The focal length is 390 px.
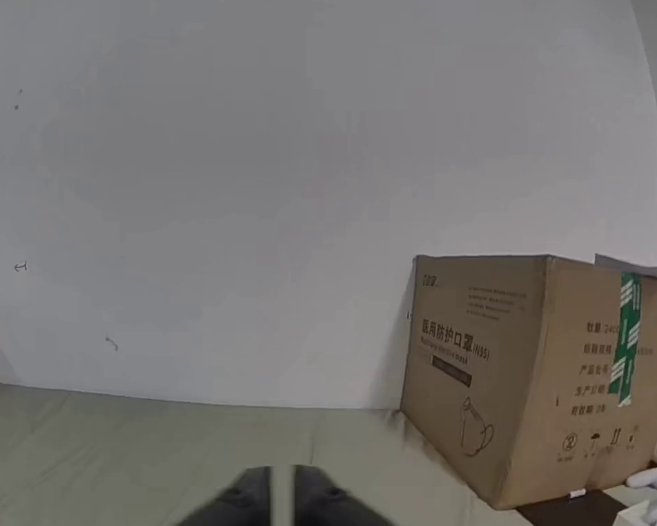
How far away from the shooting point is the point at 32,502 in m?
0.442

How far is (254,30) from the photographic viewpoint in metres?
1.130

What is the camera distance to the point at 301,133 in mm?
1159

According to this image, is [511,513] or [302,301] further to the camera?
[302,301]

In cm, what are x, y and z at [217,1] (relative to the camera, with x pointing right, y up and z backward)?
(-33.9, 88.9, -110.5)

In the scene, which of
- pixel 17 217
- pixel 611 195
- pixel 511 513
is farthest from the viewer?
pixel 611 195

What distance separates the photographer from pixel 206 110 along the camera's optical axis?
1104mm

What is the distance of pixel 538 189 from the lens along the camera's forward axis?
1.307m

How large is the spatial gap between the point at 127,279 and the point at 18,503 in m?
0.726

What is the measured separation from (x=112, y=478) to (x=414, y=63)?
56.85 inches

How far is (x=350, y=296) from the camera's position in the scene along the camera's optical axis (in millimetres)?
1190

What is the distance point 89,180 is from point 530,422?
1294mm

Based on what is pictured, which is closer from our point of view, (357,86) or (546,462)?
(546,462)

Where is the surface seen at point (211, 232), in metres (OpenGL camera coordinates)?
(-0.339, 0.092, -1.109)

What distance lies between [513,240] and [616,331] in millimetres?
654

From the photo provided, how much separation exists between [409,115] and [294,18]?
49.7 cm

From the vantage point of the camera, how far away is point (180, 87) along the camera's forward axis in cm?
108.7

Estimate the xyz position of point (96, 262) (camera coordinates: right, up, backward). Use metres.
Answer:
(-0.688, 0.016, -1.036)

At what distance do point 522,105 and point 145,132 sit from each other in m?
1.303

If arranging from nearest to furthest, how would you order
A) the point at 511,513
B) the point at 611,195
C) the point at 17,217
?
the point at 511,513 → the point at 17,217 → the point at 611,195

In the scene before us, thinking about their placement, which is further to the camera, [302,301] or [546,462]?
[302,301]

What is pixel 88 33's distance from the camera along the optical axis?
1014 mm

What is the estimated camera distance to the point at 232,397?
1114 mm
